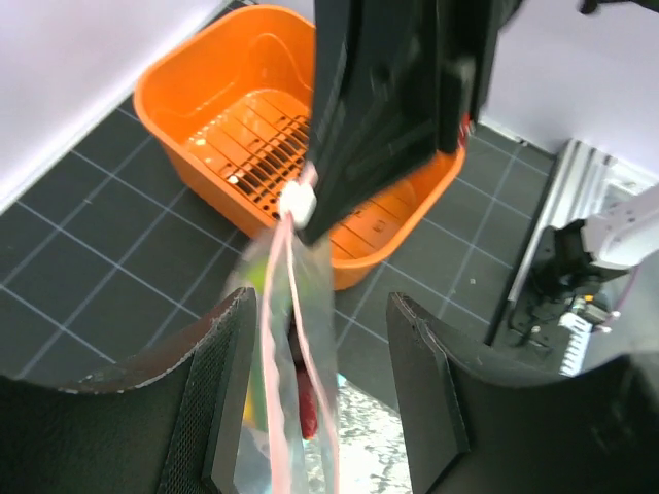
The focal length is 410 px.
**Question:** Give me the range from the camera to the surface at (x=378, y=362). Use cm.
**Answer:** 55.6 centimetres

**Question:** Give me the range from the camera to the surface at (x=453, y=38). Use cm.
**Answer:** 16.0 centimetres

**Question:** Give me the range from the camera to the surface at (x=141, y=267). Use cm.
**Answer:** 57.0 centimetres

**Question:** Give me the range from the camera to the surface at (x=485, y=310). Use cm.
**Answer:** 60.5 centimetres

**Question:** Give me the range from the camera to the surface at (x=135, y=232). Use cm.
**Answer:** 59.0 centimetres

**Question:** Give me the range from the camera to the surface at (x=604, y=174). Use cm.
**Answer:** 73.3 centimetres

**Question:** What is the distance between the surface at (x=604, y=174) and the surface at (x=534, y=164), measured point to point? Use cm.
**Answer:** 13.4 centimetres

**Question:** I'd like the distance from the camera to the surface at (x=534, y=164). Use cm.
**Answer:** 72.8 centimetres

